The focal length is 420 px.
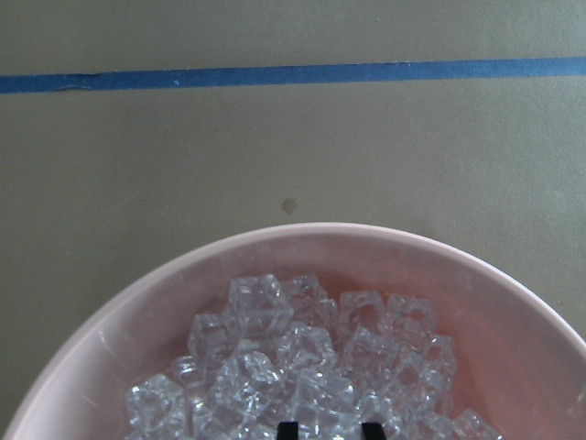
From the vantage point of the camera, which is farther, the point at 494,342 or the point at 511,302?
the point at 494,342

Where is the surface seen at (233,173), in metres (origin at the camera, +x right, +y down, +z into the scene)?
(-0.033, -0.024, 0.230)

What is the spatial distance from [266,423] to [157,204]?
0.123 metres

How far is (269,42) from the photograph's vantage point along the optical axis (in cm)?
23.6

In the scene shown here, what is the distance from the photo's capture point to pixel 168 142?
23.1 centimetres

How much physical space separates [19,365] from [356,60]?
9.56 inches

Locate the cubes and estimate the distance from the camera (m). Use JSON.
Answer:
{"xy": [275, 358], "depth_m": 0.179}

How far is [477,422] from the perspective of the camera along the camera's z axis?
185 mm

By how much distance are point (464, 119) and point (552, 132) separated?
0.050 m

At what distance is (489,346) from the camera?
0.543 feet

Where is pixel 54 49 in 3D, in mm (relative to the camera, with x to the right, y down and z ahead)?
(-132, -93, 233)

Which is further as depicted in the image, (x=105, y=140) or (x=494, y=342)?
(x=105, y=140)

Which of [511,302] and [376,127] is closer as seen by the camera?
[511,302]

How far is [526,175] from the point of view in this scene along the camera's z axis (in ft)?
0.769

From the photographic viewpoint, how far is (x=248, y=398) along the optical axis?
6.97 inches

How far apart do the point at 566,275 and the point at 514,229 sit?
1.48 inches

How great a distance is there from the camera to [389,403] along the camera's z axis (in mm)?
179

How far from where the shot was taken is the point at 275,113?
0.765ft
